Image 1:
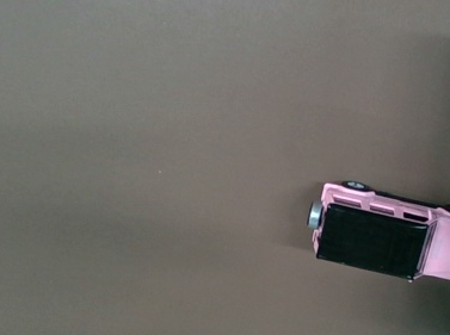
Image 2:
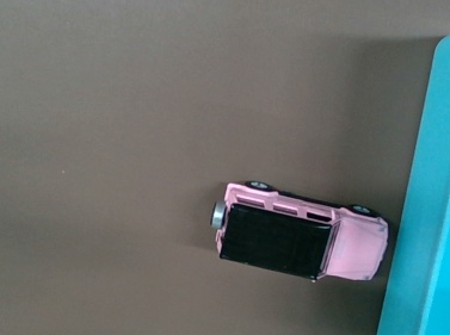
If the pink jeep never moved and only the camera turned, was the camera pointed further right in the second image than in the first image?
yes
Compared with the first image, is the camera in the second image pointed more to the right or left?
right
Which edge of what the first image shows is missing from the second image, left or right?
left
